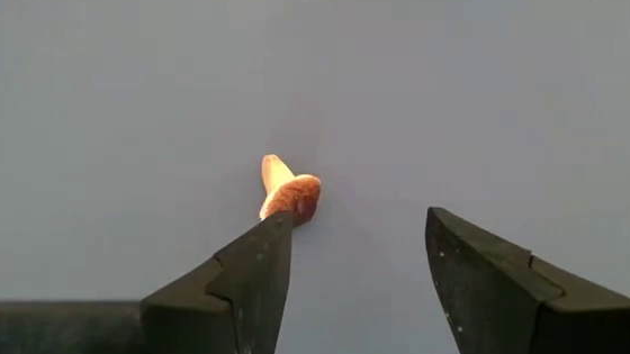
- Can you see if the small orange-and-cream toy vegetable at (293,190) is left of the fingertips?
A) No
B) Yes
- B) Yes
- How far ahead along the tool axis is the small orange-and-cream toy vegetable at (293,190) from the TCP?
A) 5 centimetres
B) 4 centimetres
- B) 4 centimetres
